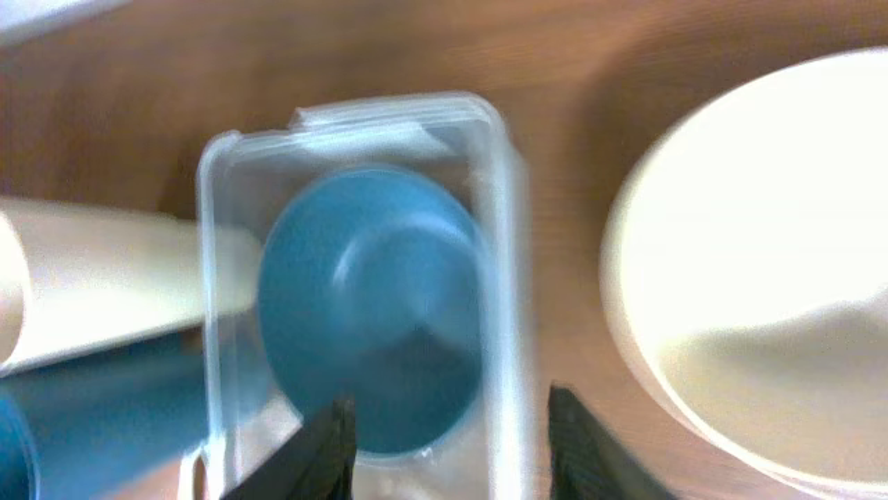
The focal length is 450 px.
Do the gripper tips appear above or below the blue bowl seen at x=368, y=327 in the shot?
below
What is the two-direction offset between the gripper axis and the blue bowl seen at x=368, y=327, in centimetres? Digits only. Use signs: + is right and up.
(-5.0, -10.4)
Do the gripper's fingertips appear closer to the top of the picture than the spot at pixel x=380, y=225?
no
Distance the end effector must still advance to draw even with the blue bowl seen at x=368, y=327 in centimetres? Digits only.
18.3
